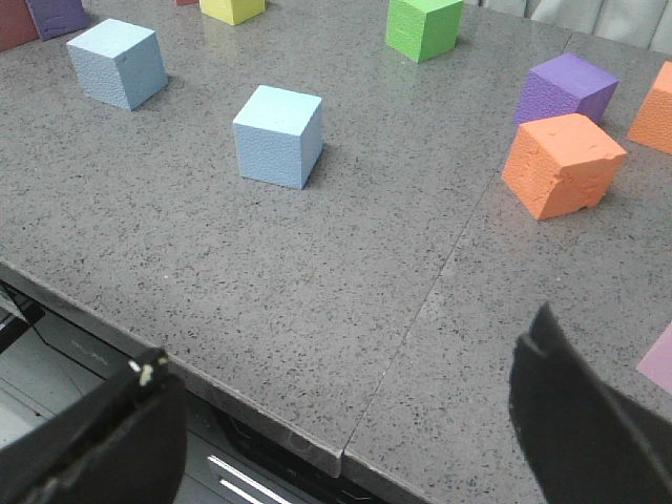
To line up with the pink block at (654, 366), the gripper must shift right.
Moving straight along its axis, the tool tip reaches the level of the pink block at (654, 366) after 0.193 m.
